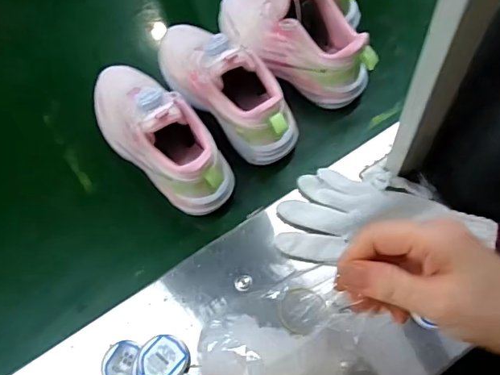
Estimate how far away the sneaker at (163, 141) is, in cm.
52.3
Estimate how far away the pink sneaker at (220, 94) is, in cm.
53.7
